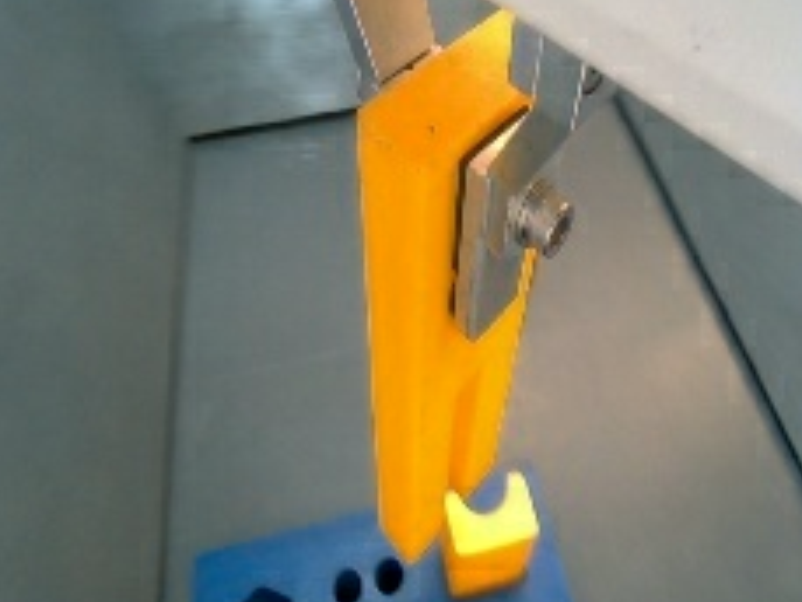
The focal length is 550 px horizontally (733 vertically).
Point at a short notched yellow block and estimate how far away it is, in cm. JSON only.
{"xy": [485, 554], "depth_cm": 30.5}
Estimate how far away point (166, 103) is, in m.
0.597
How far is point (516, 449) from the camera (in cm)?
44.1
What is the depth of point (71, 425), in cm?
38.1
